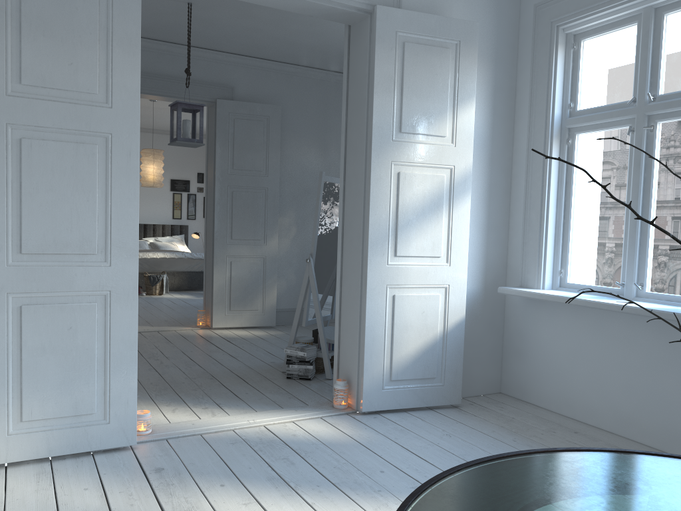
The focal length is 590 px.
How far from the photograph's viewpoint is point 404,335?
11.5 ft

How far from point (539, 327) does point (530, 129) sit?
1.26m

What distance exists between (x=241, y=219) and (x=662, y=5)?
416 centimetres

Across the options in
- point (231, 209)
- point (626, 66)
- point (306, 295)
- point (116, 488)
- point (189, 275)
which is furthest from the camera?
point (189, 275)

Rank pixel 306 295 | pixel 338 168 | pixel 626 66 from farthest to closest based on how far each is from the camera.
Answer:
pixel 338 168, pixel 306 295, pixel 626 66

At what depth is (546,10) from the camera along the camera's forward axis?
3.62 metres

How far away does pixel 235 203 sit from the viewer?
608cm

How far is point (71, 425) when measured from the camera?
2.69 metres

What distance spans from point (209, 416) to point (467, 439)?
144cm

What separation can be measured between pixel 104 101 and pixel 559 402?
9.97 ft

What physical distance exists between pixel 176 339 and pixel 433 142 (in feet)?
10.7

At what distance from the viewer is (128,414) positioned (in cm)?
281

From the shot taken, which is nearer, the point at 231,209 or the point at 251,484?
the point at 251,484

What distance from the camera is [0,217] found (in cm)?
250

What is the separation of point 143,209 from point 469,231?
8630 millimetres

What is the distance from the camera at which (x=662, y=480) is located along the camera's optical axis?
145 cm

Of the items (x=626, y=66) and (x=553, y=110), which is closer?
(x=626, y=66)

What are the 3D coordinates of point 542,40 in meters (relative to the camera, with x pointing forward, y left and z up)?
(3.65, -1.25, 1.40)

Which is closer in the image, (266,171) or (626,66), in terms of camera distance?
(626,66)

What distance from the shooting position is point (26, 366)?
2583 millimetres

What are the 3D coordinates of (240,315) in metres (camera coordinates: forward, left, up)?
(6.18, 1.05, -0.51)

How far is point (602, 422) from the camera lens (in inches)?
132

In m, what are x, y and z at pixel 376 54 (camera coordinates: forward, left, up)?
(3.33, -0.20, 1.19)
